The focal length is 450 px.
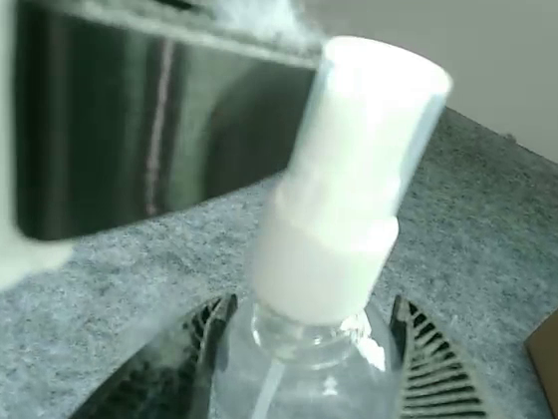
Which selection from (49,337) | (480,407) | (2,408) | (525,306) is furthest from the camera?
(525,306)

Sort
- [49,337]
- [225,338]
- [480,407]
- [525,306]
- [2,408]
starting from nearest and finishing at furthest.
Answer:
[480,407] → [225,338] → [2,408] → [49,337] → [525,306]

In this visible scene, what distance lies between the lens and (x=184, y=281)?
0.231m

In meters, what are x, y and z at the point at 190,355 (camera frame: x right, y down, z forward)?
(-0.019, 0.032, 0.098)

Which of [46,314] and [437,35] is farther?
[437,35]

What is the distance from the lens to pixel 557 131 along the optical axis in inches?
15.64

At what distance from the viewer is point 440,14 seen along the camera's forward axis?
1.307 feet

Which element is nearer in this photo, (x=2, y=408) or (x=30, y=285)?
(x=2, y=408)

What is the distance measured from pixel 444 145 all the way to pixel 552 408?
0.736 ft

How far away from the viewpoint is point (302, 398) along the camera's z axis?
0.094m

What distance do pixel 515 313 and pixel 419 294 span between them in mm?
60

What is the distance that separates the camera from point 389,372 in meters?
0.097

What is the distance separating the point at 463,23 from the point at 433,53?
0.035 m

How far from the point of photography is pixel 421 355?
0.098 m

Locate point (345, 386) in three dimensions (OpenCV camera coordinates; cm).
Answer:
(1.4, 3.7, 9.4)

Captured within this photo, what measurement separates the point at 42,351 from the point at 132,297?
4.3 centimetres

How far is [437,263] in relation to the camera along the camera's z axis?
282mm

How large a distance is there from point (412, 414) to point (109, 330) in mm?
158

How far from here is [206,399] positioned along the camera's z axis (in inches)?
3.69

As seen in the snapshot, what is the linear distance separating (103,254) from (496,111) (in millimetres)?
362

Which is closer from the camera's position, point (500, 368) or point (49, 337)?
point (49, 337)

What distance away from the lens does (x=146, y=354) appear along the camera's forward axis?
0.309 ft

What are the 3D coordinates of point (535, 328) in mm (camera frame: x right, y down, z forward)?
(150, 70, 261)
